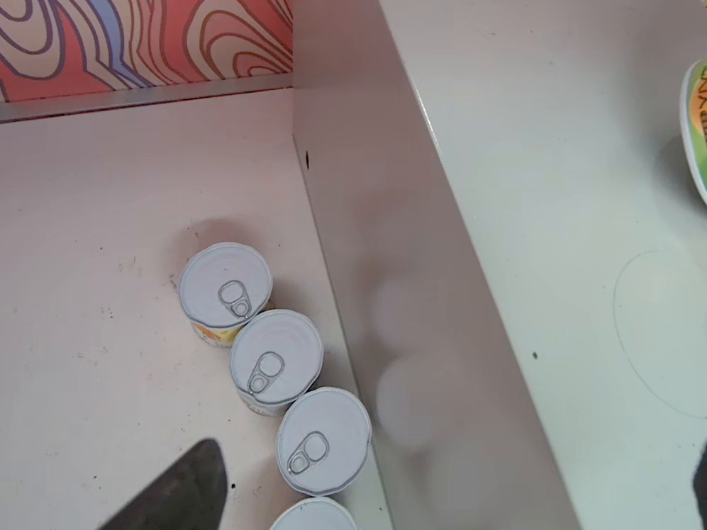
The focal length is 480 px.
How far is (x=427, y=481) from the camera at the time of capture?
30.7cm

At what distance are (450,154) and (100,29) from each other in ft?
1.641

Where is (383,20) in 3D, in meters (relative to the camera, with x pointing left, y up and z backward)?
(-0.014, 0.104, -0.206)

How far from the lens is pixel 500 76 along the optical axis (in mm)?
198

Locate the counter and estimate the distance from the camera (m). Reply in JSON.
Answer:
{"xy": [547, 112], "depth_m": 0.194}

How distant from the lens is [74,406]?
0.477 metres

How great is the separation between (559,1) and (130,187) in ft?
1.534

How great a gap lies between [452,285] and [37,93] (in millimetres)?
574

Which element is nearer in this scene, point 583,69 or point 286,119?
point 583,69

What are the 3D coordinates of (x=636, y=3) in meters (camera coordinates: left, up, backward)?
(-0.161, 0.140, -0.231)

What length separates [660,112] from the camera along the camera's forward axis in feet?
0.665

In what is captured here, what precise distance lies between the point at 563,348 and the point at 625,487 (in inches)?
1.68

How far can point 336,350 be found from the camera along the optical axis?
19.93 inches

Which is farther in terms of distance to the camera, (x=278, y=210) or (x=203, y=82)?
(x=203, y=82)

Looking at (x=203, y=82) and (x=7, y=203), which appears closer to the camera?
(x=7, y=203)

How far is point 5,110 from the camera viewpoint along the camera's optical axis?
583mm

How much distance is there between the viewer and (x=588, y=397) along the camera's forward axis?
0.152 m

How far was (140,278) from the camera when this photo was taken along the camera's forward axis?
518mm
